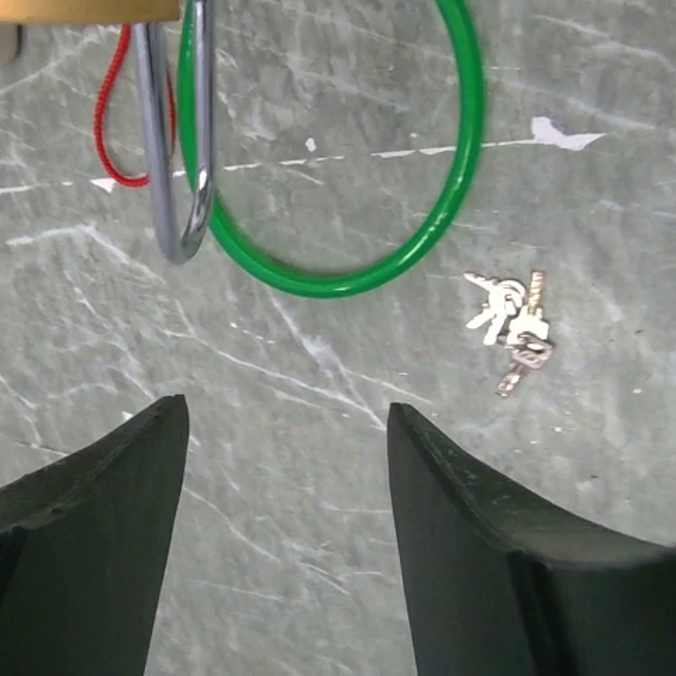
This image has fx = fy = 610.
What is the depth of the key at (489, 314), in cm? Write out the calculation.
Physical span ≈ 3.7 cm
Edge pixels: (484, 344), (496, 277)
Apparent span = √((496 - 484)² + (344 - 277)²) = 68 px
Distance from the camera = focal length · physical span / apparent span = 610 · 3.7 / 68 = 33.2 cm
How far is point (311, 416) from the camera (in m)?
0.398
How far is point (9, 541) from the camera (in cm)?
6.4
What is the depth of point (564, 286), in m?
0.306
